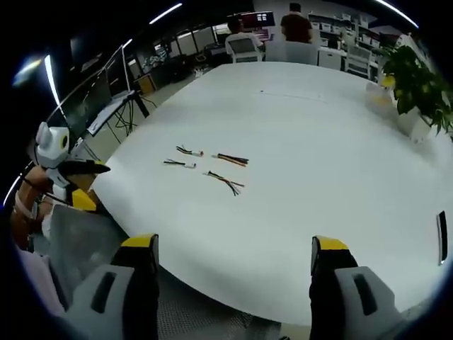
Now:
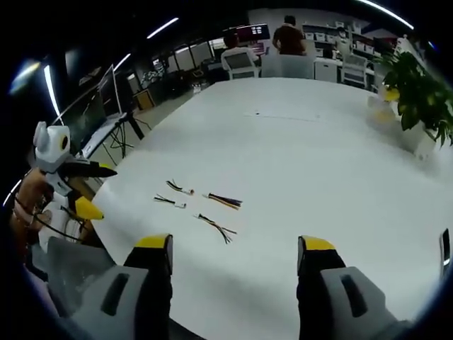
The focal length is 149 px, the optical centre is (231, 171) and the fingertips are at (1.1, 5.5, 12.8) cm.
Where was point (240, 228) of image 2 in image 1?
[247, 182]
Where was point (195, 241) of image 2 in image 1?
[204, 195]
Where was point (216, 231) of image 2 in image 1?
[225, 185]
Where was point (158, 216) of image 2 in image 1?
[168, 177]
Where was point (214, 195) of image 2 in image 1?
[222, 155]
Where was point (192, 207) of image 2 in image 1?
[201, 166]
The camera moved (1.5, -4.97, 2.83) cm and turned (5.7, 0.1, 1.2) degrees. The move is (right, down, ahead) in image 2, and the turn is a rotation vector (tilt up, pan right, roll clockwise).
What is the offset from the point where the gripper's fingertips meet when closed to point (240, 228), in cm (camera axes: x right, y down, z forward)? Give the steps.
In image 1: (247, 182)
Lens distortion: too large to triangulate
Estimated depth ~ 23.6 cm
Right of the camera ~ 1.4 cm
Down from the camera ~ 9.5 cm
From the fingertips = (right, down, depth) - fingertips = (1.4, 9.5, 23.6) - (1.1, 5.5, 12.8) = (0.3, 4.0, 10.8) cm
If I closed now, would that point be between the fingertips? no
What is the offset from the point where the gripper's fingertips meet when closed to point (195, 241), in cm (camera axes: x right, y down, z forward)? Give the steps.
In image 1: (204, 195)
Lens distortion: too large to triangulate
Estimated depth ~ 23.5 cm
Right of the camera ~ -6.4 cm
Down from the camera ~ 12.1 cm
From the fingertips = (right, down, depth) - fingertips = (-6.4, 12.1, 23.5) - (1.1, 5.5, 12.8) = (-7.5, 6.6, 10.7) cm
If I closed now, would that point be between the fingertips? no
